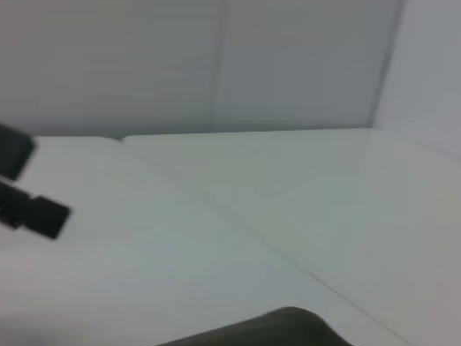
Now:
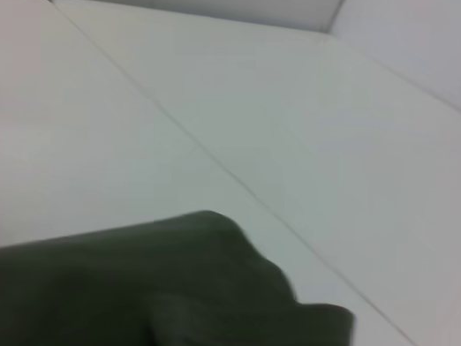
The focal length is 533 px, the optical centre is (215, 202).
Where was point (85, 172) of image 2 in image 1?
[171, 284]
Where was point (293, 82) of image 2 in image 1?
[346, 177]
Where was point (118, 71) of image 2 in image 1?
[186, 191]
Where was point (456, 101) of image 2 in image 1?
out of view
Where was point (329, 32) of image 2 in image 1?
[373, 126]
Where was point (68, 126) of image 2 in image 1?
[151, 246]
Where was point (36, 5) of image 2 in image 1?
[110, 146]
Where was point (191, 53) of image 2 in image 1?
[247, 165]
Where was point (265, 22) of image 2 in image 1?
[310, 126]
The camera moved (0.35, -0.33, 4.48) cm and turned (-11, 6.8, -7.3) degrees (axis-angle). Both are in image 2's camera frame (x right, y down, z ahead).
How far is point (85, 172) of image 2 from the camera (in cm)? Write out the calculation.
Same point in image 1: (171, 284)
Lens distortion: small
With the camera's turn undone = (171, 284) rotated by (11, -6.8, 7.3) degrees = (103, 171)
Parallax in x = 103 - 85 = 18 px
Pixels from centre = 103 - 215 = -112 px
Depth = (focal length × move right - pixels from centre × move ahead) / parallax = (533 × 0.35 - (-112) × 4.48) / 18 = (186.55 - (-501.76)) / 18 = 688.31 / 18 = 38.2 cm
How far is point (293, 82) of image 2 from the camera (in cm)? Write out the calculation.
Same point in image 1: (346, 177)
Lens distortion: small
With the camera's turn undone = (346, 177) rotated by (11, -6.8, 7.3) degrees = (292, 87)
Parallax in y = 87 - 82 = 5 px, too small to triangulate
Estimated depth ≈ 75.0 cm
